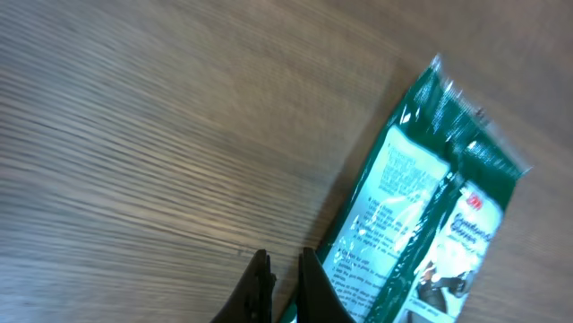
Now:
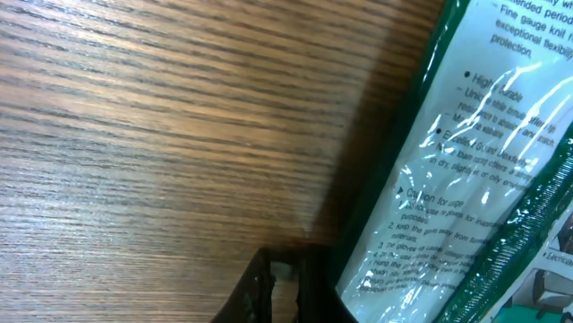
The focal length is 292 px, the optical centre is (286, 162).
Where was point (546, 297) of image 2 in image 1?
out of view
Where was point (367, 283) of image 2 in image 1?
out of view
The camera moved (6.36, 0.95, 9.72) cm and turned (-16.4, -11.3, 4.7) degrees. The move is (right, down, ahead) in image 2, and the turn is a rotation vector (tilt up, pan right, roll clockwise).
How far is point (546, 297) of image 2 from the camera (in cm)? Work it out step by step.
Same point in image 1: out of view, so can't triangulate
Depth by eye ≈ 11.1 cm
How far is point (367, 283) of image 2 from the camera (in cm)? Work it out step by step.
Same point in image 1: out of view, so can't triangulate
Depth by eye ≈ 9.1 cm
